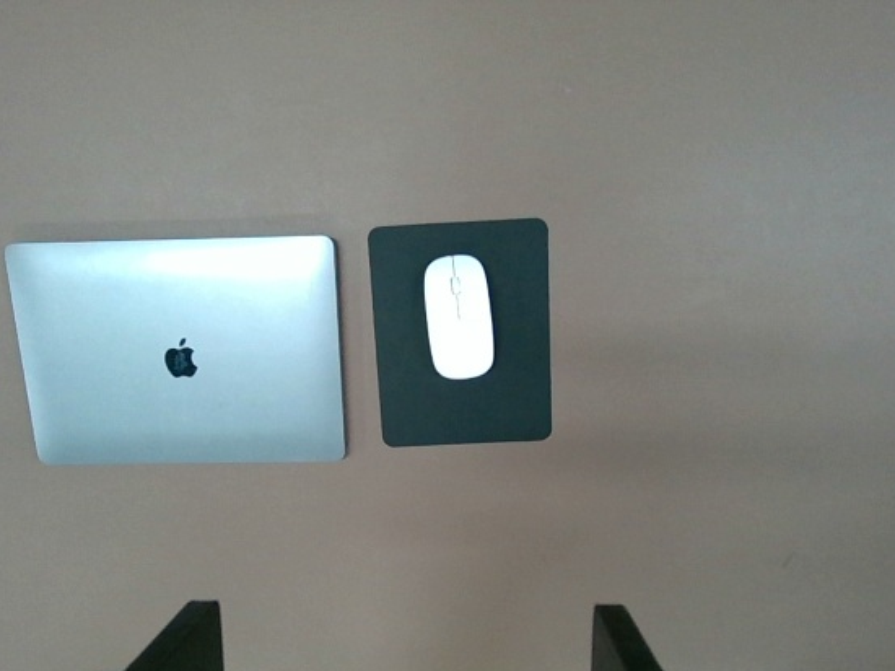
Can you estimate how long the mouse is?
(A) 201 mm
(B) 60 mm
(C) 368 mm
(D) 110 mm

D

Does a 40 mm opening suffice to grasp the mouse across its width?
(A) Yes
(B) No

B

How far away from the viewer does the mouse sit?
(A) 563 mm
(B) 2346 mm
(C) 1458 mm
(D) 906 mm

A

